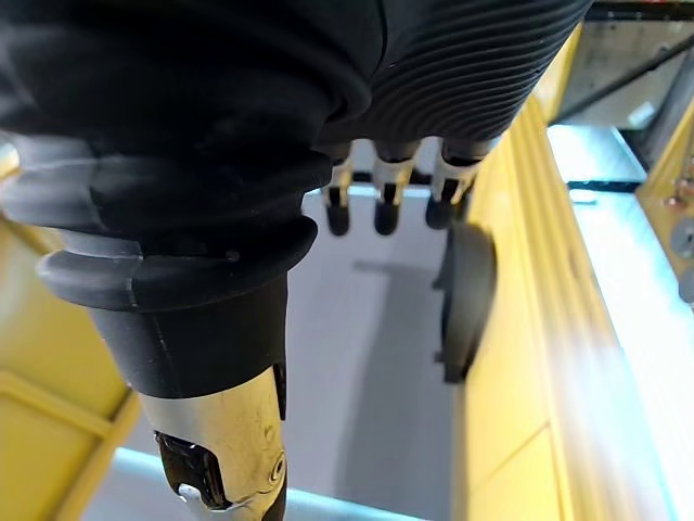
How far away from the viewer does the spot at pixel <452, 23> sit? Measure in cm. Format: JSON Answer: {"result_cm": 6.4}
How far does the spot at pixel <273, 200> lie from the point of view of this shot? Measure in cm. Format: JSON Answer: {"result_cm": 6.3}
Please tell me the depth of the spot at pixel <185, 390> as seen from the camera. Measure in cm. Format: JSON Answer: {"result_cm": 7.8}
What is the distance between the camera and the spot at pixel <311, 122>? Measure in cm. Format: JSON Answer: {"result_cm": 5.9}
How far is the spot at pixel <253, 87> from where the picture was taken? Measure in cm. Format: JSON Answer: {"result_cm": 4.8}
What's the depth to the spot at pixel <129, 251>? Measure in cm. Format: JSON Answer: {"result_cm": 5.7}
